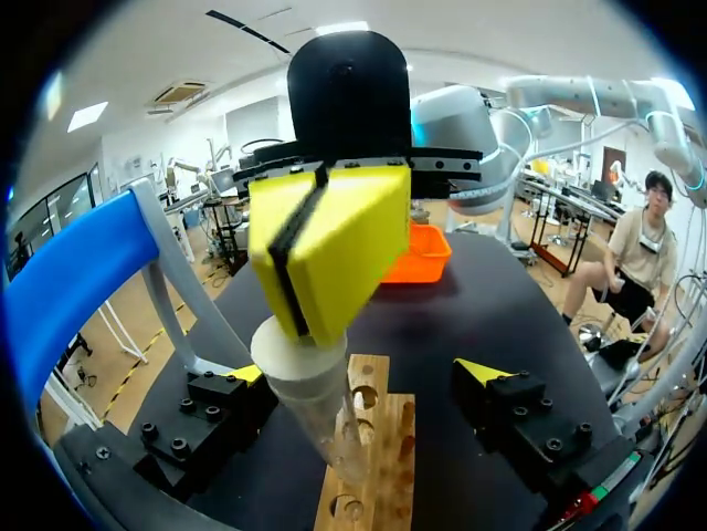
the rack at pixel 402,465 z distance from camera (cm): 17
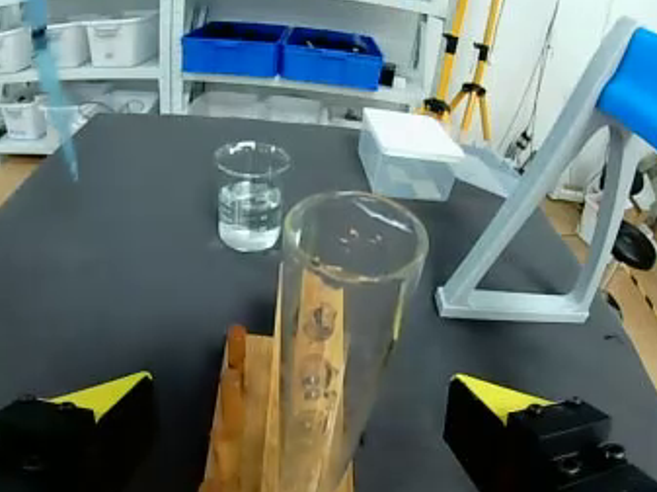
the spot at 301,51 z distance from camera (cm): 151
